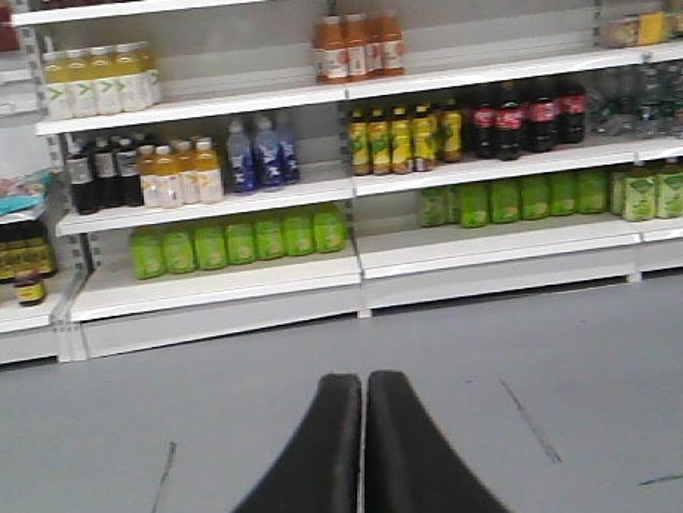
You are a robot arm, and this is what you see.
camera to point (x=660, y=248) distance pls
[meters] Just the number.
2.346
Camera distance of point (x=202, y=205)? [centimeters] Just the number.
222.7
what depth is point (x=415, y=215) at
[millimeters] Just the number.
2620
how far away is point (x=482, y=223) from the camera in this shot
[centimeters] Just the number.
251.1
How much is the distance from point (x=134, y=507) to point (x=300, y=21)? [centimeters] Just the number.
153.7
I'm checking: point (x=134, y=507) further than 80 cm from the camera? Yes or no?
Yes.
